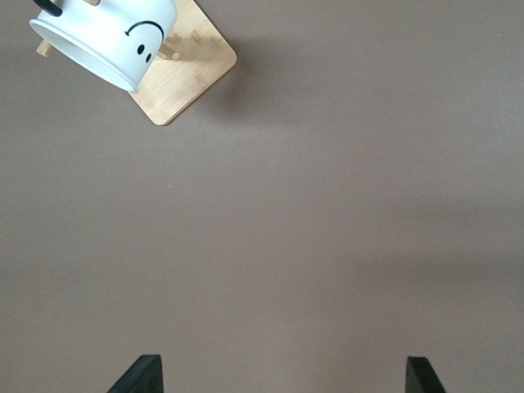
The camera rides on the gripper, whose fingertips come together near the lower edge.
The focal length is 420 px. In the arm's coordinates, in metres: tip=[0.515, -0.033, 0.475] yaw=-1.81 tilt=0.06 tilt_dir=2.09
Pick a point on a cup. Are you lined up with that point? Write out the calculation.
Cup: at (113, 36)
Going straight down, the gripper lands at: (317, 222)
Offset right in the image ≈ -0.155 m
Offset up in the image ≈ 0.194 m
Image right, in the arm's axes = (cos(yaw), sin(yaw)) = (cos(-1.81), sin(-1.81)) = (-0.237, -0.972)
Image up, in the arm's axes = (-sin(yaw), cos(yaw)) = (0.972, -0.237)
Move = offset right × image right + offset up × image up = -0.155 × (-0.237, -0.972) + 0.194 × (0.972, -0.237) = (0.225, 0.105) m
New position = tip + move = (0.515, -0.033) + (0.225, 0.105) = (0.740, 0.072) m
Distance to move = √(0.225² + 0.105²) = 0.248 m
Lined up (within 0.02 m)? 0.248 ≥ 0.02, so no
